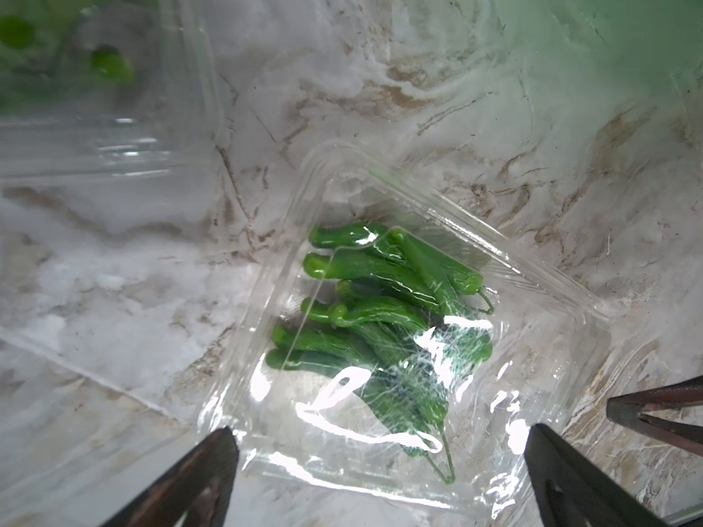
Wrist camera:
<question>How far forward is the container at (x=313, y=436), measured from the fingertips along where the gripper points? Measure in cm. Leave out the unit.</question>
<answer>6.8</answer>
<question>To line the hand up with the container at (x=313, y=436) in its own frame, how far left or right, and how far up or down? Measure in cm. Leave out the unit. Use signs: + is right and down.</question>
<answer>[-4.7, 9.3]</answer>
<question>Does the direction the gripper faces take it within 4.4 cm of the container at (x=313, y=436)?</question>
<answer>no</answer>
